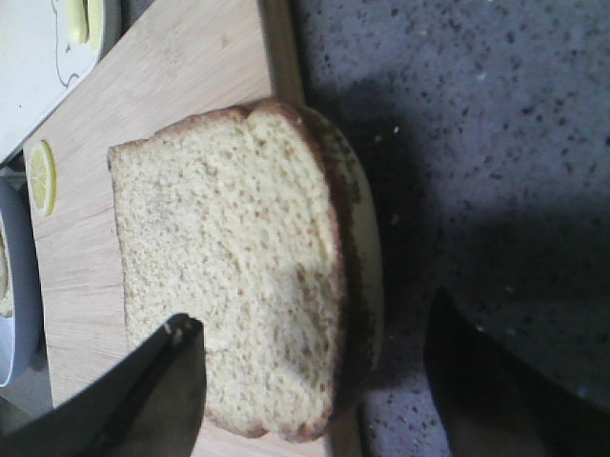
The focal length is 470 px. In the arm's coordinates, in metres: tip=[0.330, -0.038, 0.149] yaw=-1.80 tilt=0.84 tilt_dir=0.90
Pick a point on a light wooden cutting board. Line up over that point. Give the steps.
Light wooden cutting board: at (195, 56)
Where the gripper would land: (345, 335)
Gap right in the image ≈ -0.096 m
Gap up in the image ≈ 0.099 m
Image right, in the arm's axes = (cos(yaw), sin(yaw)) = (cos(-1.80), sin(-1.80)) = (-0.227, -0.974)
Image up, in the arm's axes = (-sin(yaw), cos(yaw)) = (0.974, -0.227)
Move = gap right × image right + gap up × image up = -0.096 × (-0.227, -0.974) + 0.099 × (0.974, -0.227) = (0.118, 0.071) m
New position = tip + move = (0.330, -0.038) + (0.118, 0.071) = (0.448, 0.033) m
Length of the move = √(0.118² + 0.071²) = 0.138 m
Lined up already (within 0.02 m)? 0.138 ≥ 0.02, so no
